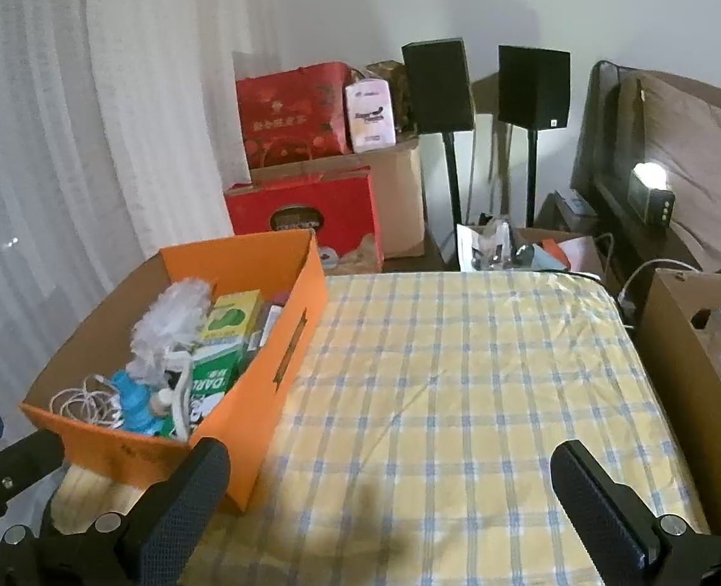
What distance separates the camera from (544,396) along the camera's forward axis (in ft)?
1.007

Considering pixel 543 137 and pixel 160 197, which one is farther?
pixel 543 137

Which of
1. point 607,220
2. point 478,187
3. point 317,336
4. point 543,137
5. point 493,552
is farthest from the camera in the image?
point 478,187

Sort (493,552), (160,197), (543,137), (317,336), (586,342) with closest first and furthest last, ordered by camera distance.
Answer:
(493,552)
(586,342)
(317,336)
(160,197)
(543,137)

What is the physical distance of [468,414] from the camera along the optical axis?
30.8cm

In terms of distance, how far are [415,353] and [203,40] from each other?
752 mm

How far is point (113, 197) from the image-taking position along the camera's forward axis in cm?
46.8

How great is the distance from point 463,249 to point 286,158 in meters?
0.433

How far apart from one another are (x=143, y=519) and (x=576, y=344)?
0.397 m

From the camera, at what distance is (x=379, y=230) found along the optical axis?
0.835 meters

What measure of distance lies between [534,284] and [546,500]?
0.954 feet

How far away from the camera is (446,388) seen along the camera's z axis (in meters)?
0.336

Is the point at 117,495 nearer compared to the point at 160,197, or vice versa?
the point at 117,495

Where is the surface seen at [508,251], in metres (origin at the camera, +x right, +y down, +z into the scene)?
(0.308, -0.092, 0.771)

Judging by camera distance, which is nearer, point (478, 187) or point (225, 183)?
point (225, 183)

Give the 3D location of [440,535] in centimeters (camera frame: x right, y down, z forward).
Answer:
(5.1, 16.2, 21.9)

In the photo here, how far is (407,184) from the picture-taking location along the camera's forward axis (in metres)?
0.828

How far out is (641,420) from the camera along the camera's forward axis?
0.844 feet

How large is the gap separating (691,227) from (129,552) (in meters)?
1.065

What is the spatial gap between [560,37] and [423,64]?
1.725 feet

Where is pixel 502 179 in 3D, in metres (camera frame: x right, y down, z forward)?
(0.447, -0.374, 1.154)

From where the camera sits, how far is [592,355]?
1.100 ft

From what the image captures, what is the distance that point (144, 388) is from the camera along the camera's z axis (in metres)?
0.327
